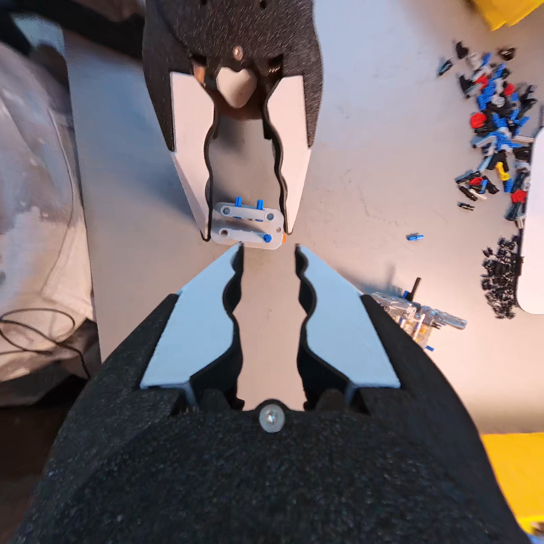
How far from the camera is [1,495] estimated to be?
20.17 inches

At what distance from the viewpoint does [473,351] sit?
0.948ft

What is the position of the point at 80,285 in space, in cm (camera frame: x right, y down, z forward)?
(-19.6, 1.4, 23.4)

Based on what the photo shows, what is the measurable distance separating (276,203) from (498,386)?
0.368m

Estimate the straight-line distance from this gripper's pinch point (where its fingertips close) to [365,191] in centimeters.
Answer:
16.8

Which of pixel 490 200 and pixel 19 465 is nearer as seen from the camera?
pixel 490 200

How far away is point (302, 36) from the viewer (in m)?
0.131

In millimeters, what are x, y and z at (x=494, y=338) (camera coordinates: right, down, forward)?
(282, 84, 289)

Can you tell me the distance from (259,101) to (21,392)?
452mm

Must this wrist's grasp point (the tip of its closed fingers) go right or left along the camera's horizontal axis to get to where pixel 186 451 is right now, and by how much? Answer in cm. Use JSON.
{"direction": "left", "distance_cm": 1.7}

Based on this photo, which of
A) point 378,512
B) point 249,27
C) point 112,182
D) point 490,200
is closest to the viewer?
point 378,512

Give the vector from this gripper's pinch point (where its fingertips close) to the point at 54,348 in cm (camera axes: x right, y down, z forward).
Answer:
(-24.5, 10.0, 10.4)

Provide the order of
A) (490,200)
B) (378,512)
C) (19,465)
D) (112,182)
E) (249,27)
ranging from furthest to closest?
(19,465) → (490,200) → (112,182) → (249,27) → (378,512)

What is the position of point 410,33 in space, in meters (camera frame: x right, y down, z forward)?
(0.147, -0.254, 0.243)

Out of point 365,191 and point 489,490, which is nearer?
point 489,490

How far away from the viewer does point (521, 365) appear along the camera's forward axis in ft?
0.969

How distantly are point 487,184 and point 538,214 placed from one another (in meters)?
0.078

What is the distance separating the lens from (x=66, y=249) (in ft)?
0.701

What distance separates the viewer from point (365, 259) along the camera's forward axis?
0.878ft

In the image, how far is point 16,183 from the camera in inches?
6.96

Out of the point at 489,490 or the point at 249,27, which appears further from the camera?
the point at 249,27

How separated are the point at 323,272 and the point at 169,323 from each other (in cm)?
7.0

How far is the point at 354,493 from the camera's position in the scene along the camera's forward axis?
0.041m

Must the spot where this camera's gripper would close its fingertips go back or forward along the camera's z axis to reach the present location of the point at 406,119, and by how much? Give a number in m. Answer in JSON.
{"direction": "forward", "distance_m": 0.100}

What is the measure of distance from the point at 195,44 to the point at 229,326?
14.9 centimetres

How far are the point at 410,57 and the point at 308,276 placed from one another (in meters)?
0.301

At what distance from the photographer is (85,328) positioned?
27.3 cm
